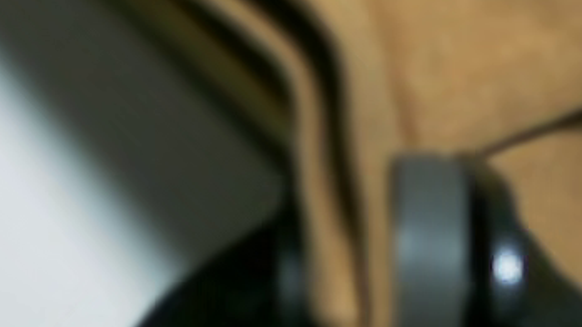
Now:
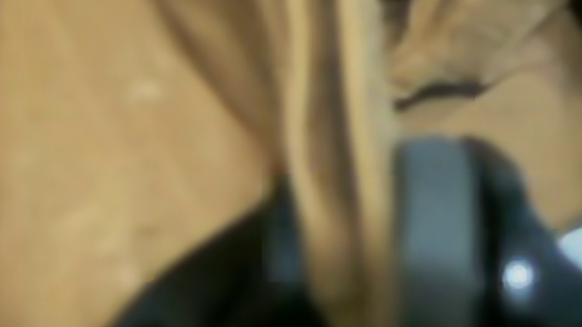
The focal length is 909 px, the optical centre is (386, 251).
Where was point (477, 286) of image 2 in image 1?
on the gripper
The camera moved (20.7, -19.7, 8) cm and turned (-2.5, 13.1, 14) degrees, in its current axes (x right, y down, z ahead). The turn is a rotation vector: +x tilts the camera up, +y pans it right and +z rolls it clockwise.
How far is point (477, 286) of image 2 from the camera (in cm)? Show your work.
Same point in image 1: it moves with the camera, so can't triangulate
Depth by eye: about 9.6 cm
